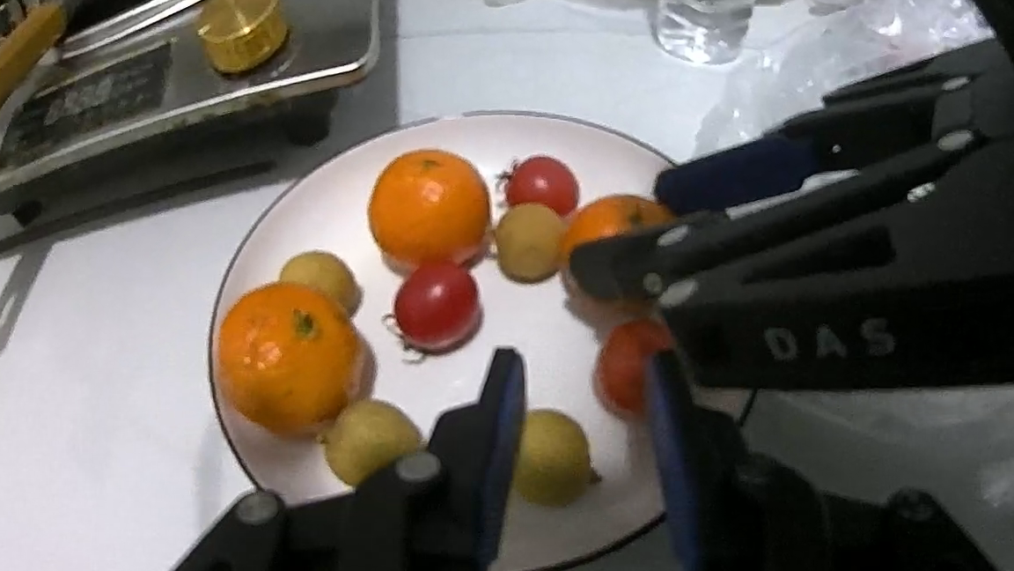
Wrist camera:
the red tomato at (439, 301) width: 27 mm
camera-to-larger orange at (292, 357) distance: 124 mm
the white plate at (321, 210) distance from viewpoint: 190 mm
